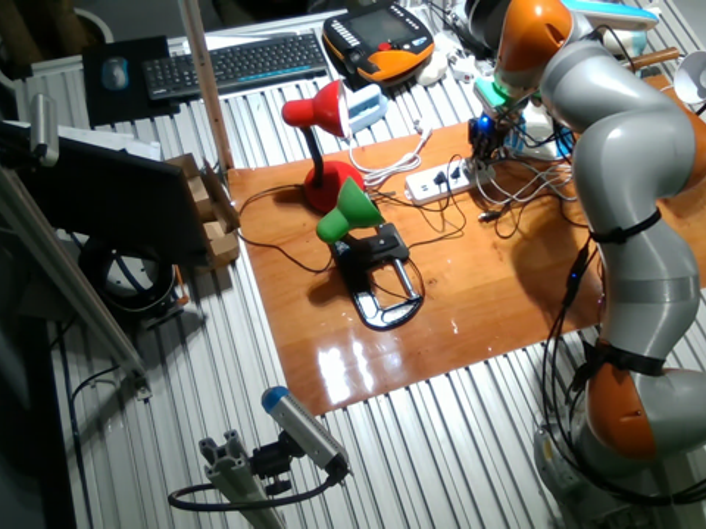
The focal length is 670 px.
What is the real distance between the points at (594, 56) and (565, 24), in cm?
16.2
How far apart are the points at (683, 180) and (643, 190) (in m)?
0.070
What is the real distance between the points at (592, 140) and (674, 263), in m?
0.210
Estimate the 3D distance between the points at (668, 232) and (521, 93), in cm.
50.1
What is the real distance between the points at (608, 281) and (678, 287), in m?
0.102
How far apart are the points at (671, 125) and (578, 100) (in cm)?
17.2
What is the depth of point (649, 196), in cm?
94.1
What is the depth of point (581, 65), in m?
1.070
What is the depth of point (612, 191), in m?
0.935
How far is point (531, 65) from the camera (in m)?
1.256
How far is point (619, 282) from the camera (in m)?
0.980
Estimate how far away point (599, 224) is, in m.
0.973
